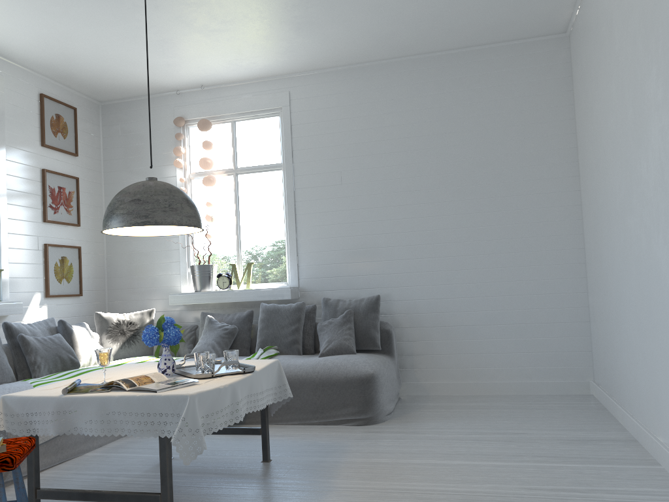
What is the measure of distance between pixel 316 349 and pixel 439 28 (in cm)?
345

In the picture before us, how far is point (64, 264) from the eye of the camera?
6.49m

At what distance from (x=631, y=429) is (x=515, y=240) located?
232 centimetres

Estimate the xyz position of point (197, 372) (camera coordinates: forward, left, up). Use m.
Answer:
(3.49, 0.83, -0.67)

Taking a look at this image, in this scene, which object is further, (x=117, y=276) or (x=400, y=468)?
(x=117, y=276)

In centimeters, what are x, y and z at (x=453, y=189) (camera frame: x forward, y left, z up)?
(621, -127, 77)

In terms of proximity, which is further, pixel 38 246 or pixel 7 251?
pixel 38 246

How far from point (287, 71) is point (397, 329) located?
125 inches

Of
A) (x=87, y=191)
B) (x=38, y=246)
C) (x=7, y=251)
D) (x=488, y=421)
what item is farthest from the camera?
(x=87, y=191)

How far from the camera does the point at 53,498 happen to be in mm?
2950

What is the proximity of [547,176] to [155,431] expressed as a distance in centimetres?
474

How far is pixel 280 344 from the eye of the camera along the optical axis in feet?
19.3

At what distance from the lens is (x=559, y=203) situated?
594 centimetres

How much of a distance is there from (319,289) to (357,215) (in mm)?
933

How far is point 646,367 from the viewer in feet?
12.6

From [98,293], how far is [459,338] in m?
4.33

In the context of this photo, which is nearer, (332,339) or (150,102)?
(332,339)

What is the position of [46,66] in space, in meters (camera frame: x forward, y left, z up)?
(6.11, 3.04, 2.06)

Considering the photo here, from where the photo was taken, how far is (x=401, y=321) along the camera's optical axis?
6300 millimetres

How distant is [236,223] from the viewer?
687cm

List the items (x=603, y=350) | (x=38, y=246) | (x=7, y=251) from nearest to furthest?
(x=603, y=350)
(x=7, y=251)
(x=38, y=246)

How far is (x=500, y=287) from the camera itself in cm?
606

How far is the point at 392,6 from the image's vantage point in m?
5.19
